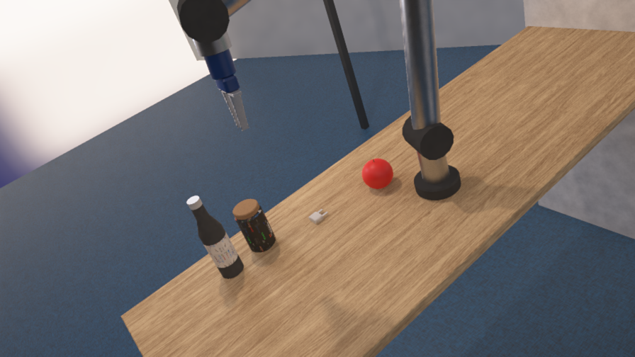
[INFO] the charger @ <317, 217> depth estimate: 1.27 meters
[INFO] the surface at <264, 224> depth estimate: 1.21 meters
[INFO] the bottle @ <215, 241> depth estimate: 1.13 meters
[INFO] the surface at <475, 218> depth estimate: 1.11 meters
